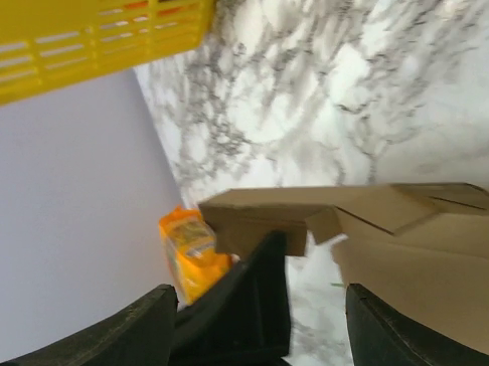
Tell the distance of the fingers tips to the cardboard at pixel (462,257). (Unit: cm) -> 11.6
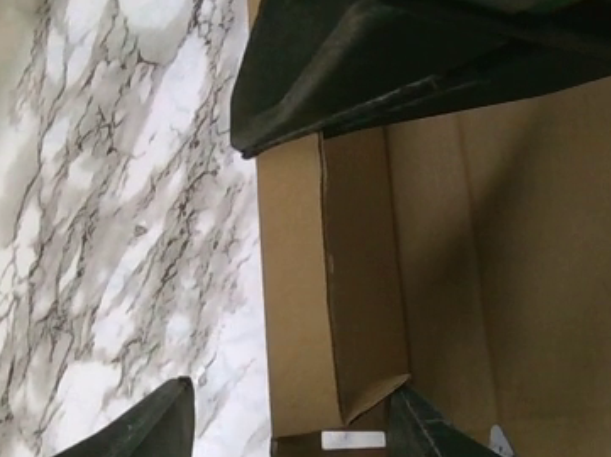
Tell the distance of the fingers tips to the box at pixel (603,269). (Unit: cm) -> 10.5
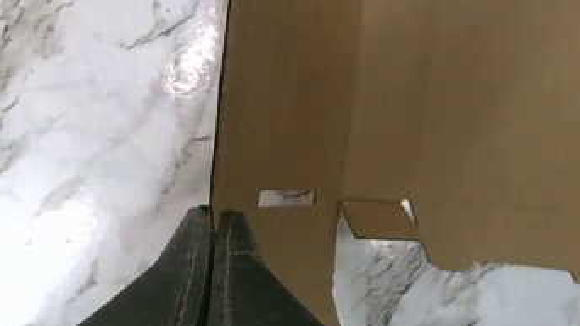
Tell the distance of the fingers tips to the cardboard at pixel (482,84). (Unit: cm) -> 10.9
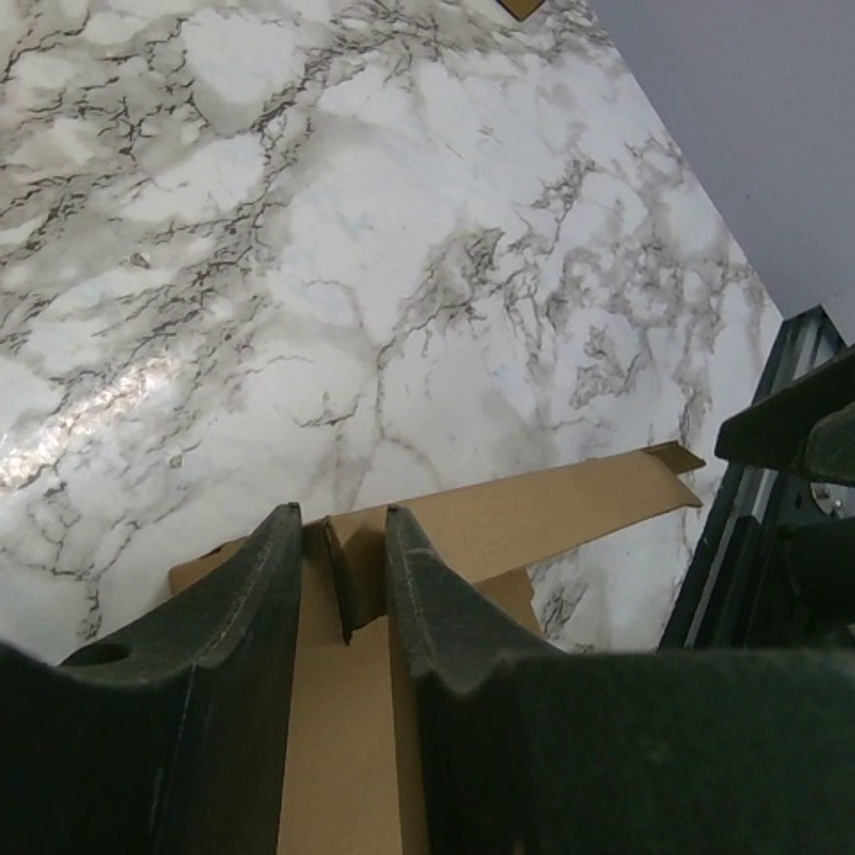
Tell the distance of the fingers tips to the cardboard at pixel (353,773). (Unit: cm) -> 11.3
